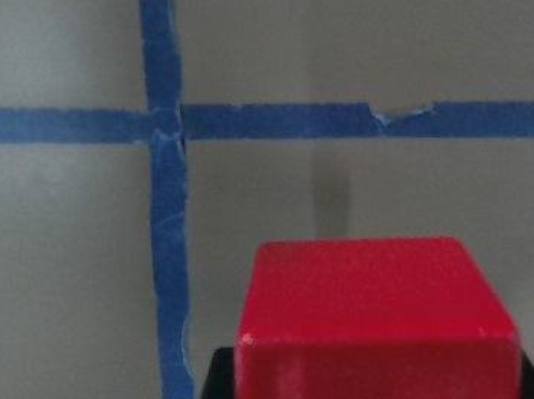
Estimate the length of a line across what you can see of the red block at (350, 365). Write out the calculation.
Actual size ~ 4.8 cm
Edge pixels: (236, 365), (519, 365)
Size in the image = 519 - 236 = 283 px
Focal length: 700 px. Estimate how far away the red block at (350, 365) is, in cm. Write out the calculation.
Distance = focal length * actual size / size in the image = 700 * 4.8 / 283 = 11.9 cm
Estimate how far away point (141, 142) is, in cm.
18.2
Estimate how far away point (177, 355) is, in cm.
20.0
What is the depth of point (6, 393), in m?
0.206
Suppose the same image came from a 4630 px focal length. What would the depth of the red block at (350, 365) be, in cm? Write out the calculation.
Distance = focal length * actual size / size in the image = 4630 * 4.8 / 283 = 78.5 cm
